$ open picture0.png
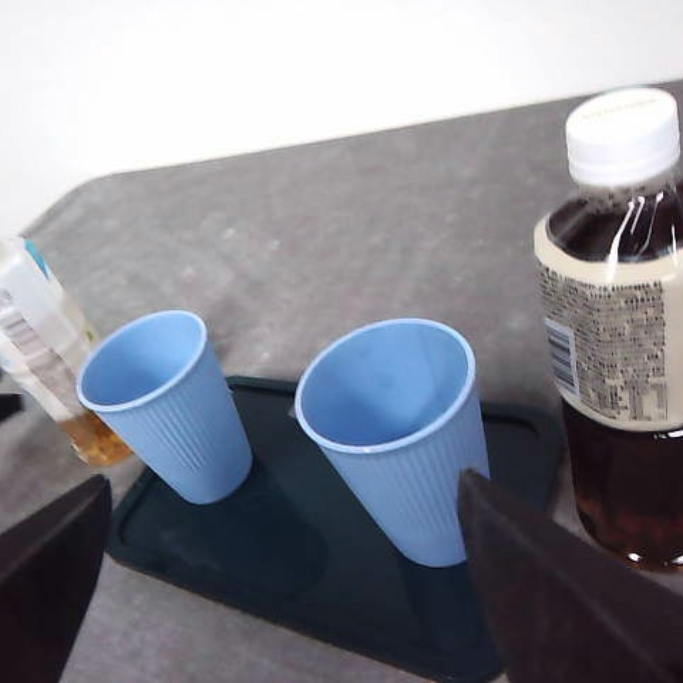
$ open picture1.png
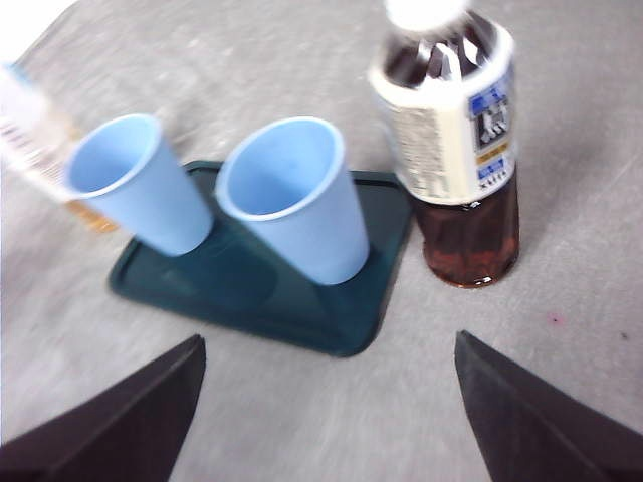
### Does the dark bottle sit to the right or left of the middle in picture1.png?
right

